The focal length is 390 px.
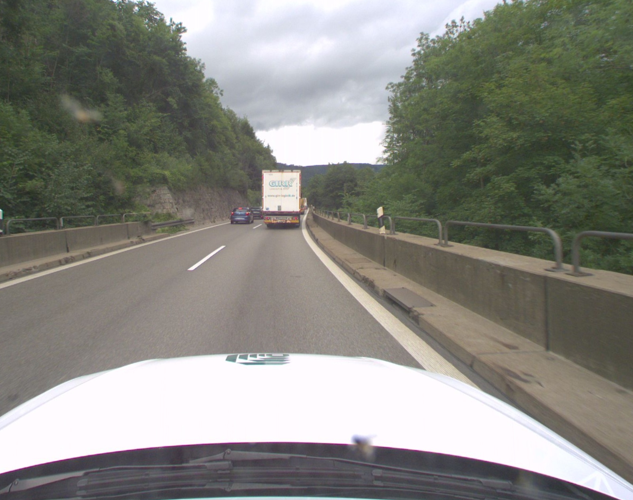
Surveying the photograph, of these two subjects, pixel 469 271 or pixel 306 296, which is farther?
pixel 306 296

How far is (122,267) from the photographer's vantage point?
9.55 m

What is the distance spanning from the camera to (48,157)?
48.8 ft

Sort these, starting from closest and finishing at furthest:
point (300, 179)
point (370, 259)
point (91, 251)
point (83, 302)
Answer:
point (83, 302) < point (370, 259) < point (91, 251) < point (300, 179)

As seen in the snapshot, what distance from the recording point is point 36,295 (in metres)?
6.28

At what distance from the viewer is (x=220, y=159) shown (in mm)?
42935

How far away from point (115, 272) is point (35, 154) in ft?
36.3

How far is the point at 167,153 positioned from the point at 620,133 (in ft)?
89.3

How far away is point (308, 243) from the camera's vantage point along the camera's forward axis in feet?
55.0

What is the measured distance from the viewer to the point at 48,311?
5.50 metres

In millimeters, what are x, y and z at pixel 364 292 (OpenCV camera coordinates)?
(782, 726, 7298)

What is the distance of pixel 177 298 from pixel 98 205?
1654cm

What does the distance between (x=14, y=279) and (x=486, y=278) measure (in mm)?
8969

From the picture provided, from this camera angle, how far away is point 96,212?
1702 cm

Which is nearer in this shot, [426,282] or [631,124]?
[426,282]

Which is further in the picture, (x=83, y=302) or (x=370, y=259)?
(x=370, y=259)

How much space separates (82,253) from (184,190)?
61.7 feet

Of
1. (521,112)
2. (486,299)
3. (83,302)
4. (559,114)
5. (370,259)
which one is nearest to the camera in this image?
(486,299)

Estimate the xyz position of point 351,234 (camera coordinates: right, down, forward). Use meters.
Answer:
(0.99, -0.51, 12.69)

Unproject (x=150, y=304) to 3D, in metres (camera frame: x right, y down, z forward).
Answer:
(-2.70, 0.88, 6.02)

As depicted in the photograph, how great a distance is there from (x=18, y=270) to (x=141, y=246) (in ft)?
22.6

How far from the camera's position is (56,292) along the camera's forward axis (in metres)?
6.50

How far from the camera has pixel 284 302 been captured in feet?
21.2
